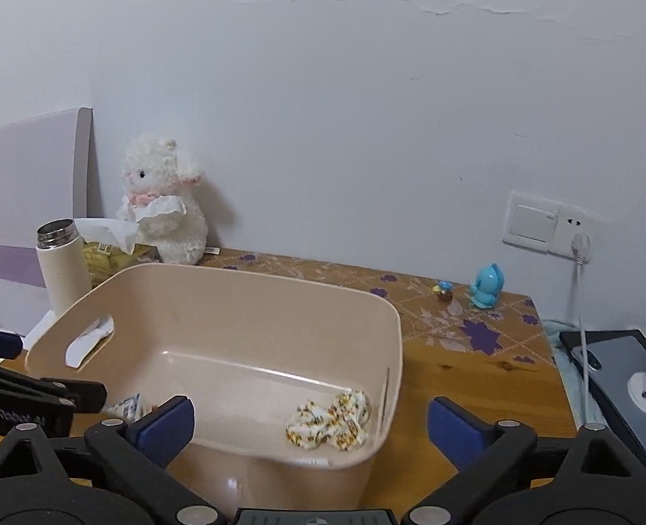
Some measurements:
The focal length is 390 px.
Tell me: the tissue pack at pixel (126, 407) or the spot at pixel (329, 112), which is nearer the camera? The tissue pack at pixel (126, 407)
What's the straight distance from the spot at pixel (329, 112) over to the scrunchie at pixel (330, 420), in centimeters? 45.4 centimeters
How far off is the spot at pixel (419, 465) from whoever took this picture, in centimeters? 32.1 centimeters
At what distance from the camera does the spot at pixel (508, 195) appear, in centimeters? 58.0 centimeters
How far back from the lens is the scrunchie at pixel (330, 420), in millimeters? 340 millimeters
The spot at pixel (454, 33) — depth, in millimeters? 494 millimeters
